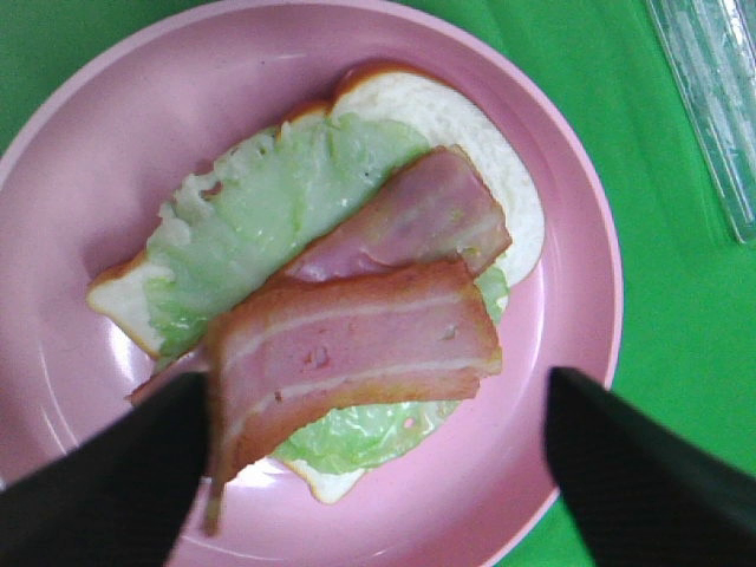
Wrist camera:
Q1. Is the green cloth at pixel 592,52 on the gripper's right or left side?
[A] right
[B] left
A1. A

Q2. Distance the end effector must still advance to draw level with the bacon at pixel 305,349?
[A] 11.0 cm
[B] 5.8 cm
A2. B

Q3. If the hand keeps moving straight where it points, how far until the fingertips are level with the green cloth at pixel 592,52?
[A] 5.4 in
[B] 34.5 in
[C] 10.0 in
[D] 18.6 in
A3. A

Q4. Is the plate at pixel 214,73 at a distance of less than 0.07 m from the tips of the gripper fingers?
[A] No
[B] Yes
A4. A

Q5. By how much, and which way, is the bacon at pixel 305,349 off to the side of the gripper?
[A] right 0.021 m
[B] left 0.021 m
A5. B

